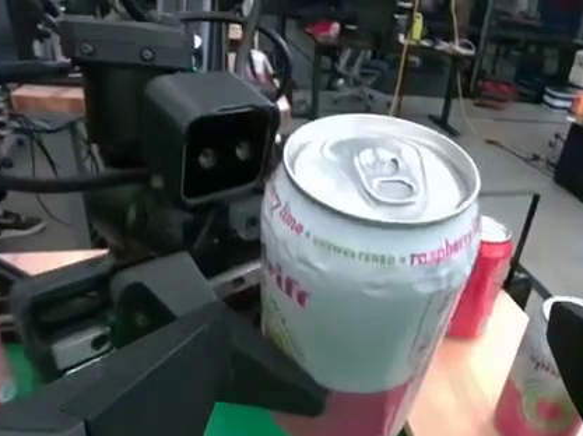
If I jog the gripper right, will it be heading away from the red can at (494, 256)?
No

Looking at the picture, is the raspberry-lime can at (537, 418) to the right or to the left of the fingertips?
Right

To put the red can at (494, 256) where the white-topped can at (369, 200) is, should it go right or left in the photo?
Left

